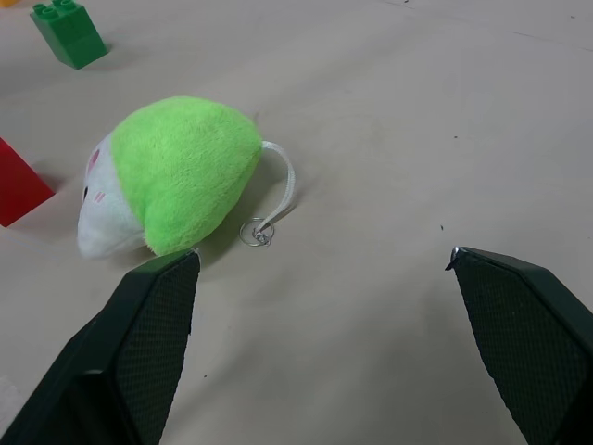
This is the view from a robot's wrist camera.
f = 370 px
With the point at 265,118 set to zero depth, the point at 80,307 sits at -0.060 m.
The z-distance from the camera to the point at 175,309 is 0.083 m.
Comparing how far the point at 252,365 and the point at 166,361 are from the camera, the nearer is the point at 166,361.
